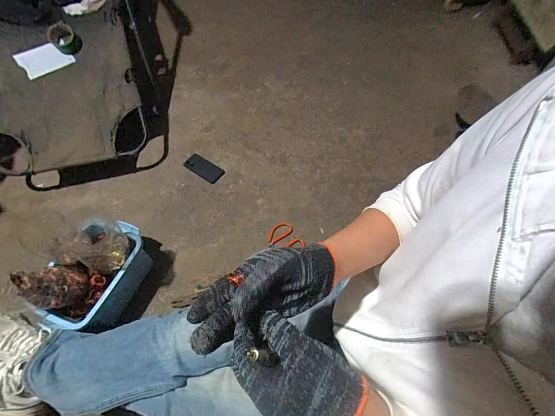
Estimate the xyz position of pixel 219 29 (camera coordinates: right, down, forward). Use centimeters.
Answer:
(-30.0, -92.4, 140.0)

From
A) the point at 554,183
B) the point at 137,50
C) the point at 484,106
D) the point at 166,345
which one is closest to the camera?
the point at 554,183

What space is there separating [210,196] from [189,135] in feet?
0.950

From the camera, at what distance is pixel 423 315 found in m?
0.288

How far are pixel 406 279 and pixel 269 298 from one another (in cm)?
18.0

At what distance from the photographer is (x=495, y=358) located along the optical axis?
212 millimetres

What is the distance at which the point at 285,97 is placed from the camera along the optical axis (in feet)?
4.107

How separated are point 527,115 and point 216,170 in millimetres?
904

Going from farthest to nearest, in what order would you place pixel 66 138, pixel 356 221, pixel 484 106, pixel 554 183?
1. pixel 484 106
2. pixel 66 138
3. pixel 356 221
4. pixel 554 183

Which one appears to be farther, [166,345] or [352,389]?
[166,345]

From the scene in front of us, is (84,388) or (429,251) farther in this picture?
(84,388)

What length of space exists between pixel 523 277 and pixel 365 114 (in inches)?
44.32

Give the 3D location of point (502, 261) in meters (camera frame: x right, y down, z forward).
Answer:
(0.176, 0.042, 0.213)

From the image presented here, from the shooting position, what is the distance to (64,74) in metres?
0.910

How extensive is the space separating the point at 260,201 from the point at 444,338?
78.1 cm

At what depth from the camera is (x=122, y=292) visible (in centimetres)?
77.3

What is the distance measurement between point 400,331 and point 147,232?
32.08 inches

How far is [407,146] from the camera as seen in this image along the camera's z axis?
3.930 feet

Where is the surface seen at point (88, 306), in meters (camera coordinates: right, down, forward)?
(-0.484, 0.253, 0.696)

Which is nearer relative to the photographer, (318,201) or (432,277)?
(432,277)

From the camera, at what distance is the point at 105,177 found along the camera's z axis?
985 millimetres

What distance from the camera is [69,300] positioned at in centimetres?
66.3

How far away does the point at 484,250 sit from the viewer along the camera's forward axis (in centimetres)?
23.6
